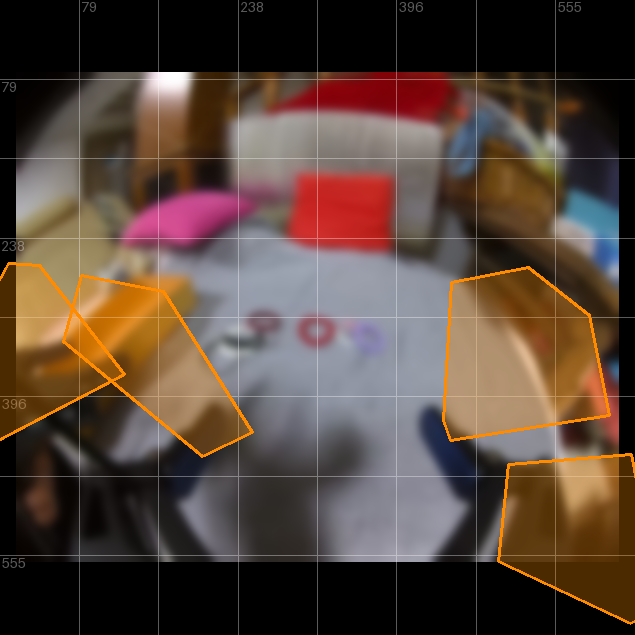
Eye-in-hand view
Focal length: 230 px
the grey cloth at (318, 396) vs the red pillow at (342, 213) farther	The red pillow
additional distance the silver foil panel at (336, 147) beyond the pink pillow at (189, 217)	0.232 meters
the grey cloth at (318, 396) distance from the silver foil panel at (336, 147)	1.001 meters
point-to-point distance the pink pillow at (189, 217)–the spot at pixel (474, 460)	0.724 meters
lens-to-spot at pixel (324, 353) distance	0.322 meters
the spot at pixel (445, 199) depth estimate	0.782 meters
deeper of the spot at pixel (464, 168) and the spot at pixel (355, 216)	The spot at pixel (355, 216)
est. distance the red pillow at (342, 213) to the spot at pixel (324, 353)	0.675 meters
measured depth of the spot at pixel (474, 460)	0.060 meters
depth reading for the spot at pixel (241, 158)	0.801 meters
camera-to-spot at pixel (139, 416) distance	0.218 meters
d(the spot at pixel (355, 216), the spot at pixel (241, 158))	0.642 meters
